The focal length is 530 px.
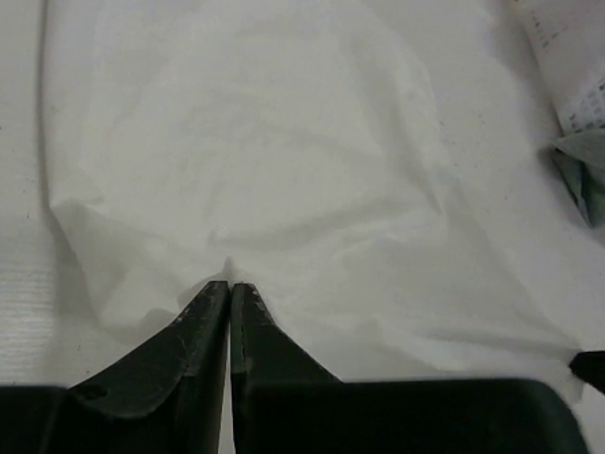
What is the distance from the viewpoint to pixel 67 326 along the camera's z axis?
20.9 centimetres

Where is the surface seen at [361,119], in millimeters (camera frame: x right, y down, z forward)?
(43, -79, 401)

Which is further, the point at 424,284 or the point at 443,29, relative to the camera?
the point at 443,29

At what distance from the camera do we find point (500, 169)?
524 mm

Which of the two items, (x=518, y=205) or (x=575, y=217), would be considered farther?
(x=575, y=217)

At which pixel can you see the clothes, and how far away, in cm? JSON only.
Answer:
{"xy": [255, 107], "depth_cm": 33.1}

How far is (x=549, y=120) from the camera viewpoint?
0.656 m

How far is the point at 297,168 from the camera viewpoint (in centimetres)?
33.6

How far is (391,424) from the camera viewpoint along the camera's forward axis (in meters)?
0.033

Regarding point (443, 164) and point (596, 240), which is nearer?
point (443, 164)

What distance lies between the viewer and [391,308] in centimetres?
33.8

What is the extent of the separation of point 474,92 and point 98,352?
0.461 m

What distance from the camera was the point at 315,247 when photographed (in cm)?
31.7

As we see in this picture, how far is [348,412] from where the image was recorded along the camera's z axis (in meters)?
0.033

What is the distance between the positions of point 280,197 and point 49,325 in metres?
0.153

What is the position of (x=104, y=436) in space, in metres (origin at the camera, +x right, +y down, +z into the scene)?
(-0.017, 0.018, 0.043)

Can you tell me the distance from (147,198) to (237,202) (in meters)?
0.054

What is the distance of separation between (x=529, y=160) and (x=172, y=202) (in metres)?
0.435
